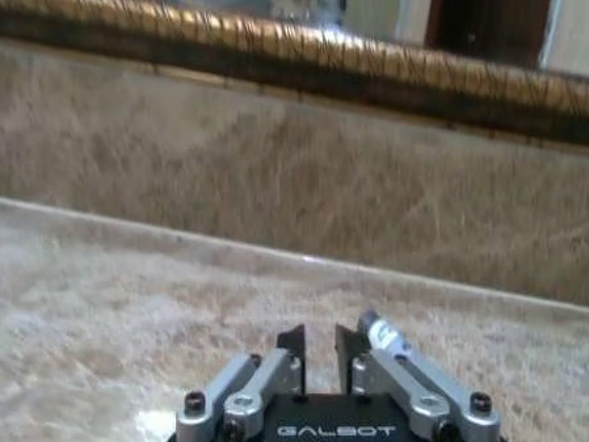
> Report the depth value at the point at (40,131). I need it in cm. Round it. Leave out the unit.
45
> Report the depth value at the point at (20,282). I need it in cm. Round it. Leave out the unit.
35
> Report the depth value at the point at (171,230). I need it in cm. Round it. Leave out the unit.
46
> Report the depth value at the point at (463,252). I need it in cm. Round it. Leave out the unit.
44
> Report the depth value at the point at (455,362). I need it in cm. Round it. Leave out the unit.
34
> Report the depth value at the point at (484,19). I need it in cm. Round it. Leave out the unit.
126
